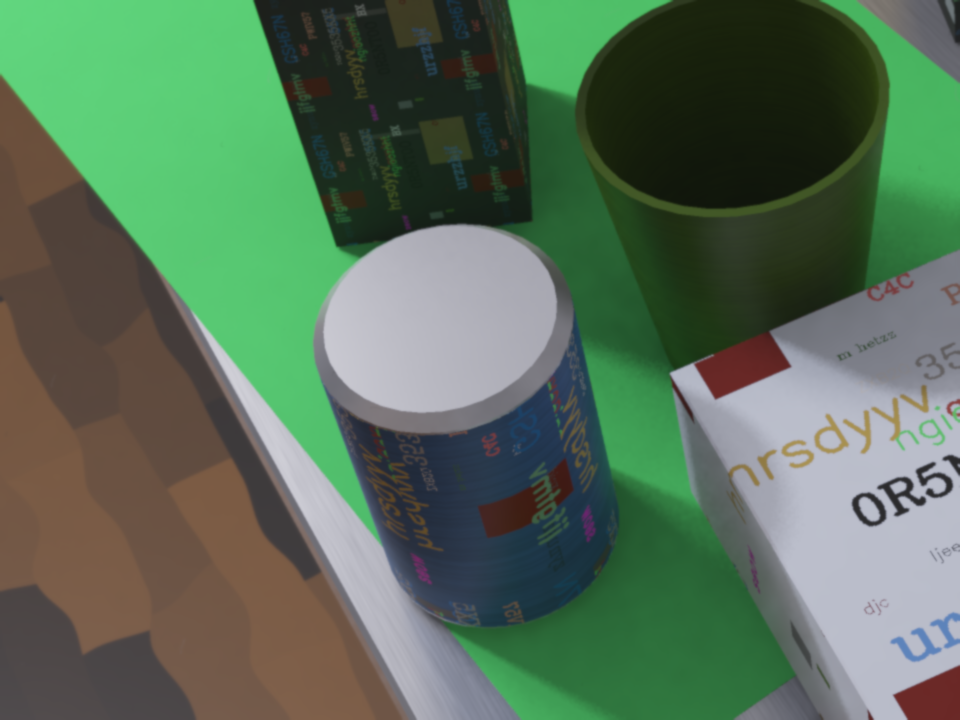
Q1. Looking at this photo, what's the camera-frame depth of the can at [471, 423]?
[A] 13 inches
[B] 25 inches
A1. B

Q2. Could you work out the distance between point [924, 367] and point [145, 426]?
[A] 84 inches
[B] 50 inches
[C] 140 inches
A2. B

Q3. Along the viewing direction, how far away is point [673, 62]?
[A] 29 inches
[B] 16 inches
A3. A

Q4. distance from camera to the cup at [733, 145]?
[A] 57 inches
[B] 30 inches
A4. B

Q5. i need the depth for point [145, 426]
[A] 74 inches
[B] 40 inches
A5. A

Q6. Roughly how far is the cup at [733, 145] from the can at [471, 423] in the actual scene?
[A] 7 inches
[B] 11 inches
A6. A

